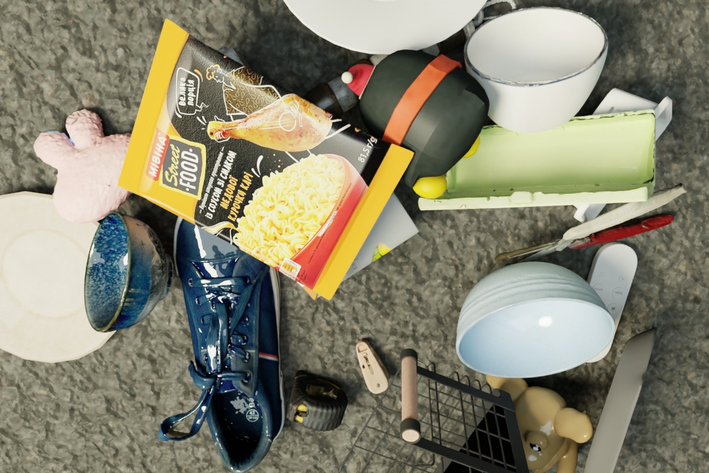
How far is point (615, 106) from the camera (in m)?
0.548
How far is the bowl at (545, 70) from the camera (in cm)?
52.8
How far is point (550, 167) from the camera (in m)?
0.503
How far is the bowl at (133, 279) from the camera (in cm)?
58.3
